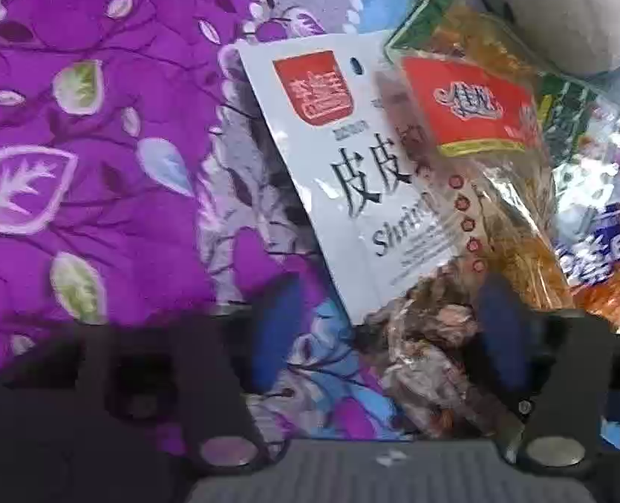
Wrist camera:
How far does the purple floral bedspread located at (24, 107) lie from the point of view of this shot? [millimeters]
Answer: 117
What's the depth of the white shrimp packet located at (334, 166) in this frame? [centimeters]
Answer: 18.9
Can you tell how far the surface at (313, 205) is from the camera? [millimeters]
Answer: 180
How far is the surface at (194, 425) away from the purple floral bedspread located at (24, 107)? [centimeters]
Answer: 8.8
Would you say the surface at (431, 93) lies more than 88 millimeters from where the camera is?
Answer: Yes
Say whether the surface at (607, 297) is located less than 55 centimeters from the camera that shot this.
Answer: Yes
